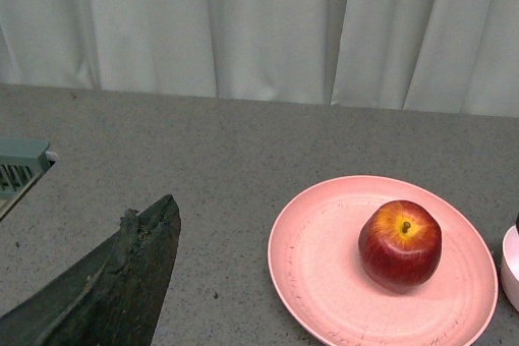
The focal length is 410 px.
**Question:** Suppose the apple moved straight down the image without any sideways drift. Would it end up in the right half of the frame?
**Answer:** yes

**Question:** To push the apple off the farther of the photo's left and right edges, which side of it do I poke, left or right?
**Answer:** right

